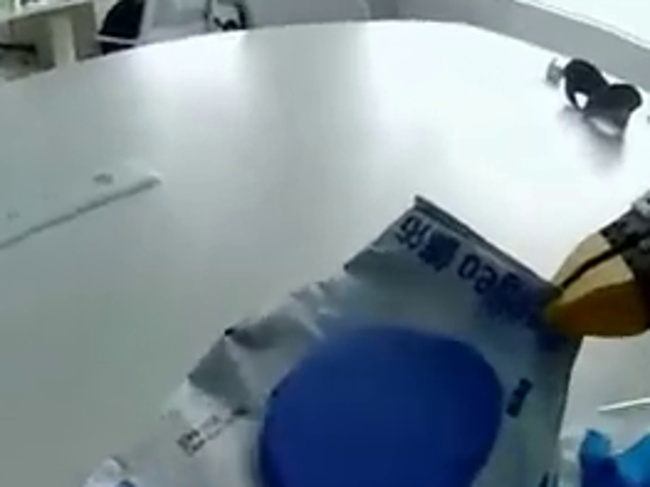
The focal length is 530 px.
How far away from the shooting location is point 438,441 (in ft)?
0.568

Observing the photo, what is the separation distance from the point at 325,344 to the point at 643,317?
5.19 inches

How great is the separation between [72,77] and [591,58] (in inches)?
74.34

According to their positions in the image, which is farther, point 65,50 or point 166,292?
point 65,50

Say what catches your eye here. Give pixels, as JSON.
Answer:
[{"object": "clear plastic bag", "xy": [381, 448]}]

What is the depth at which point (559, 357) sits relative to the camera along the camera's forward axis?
0.684ft

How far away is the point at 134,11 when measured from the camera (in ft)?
7.126

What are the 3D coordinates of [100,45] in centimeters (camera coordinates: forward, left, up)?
(223.0, 98.9, 100.2)

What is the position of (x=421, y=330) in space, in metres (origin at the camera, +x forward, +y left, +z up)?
(0.210, -0.040, -0.033)

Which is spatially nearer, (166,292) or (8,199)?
(166,292)

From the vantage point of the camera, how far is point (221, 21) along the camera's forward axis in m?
2.450

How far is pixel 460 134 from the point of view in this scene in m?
0.576

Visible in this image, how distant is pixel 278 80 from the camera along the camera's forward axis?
2.322 feet

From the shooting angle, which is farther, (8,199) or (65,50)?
(65,50)

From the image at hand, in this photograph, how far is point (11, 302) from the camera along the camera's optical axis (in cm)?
26.9

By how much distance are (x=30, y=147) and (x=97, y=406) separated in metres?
0.387

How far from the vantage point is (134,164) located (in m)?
0.440

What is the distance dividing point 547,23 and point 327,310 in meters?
2.170
